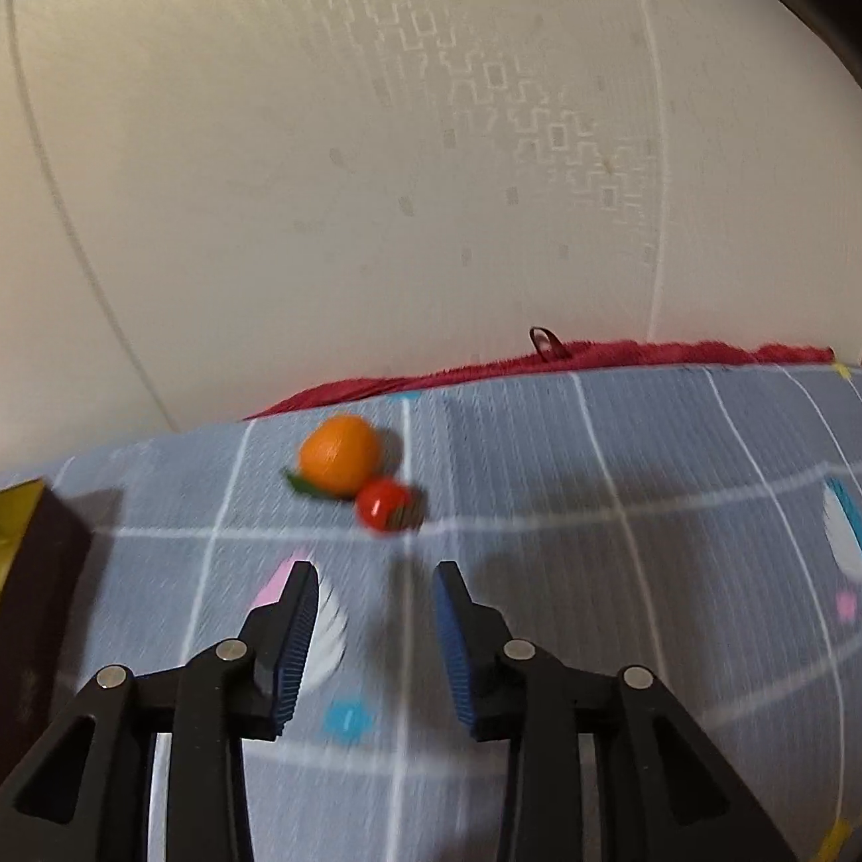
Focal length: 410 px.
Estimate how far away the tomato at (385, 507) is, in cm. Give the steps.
True size: about 2.4 cm
Endpoints: (385, 477), (385, 531)
Size in the image = 531 - 477 = 54 px
Distance = focal length * true size / size in the image = 410 * 2.4 / 54 = 18.2 cm
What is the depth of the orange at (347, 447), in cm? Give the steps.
True size: about 4.0 cm
Endpoints: (313, 485), (369, 424)
Size in the image = sqrt((369 - 313)^2 + (485 - 424)^2) = 83 px
Distance = focal length * true size / size in the image = 410 * 4.0 / 83 = 19.8 cm
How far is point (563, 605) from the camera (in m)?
0.15
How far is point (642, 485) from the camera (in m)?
0.18
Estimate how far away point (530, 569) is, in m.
0.16
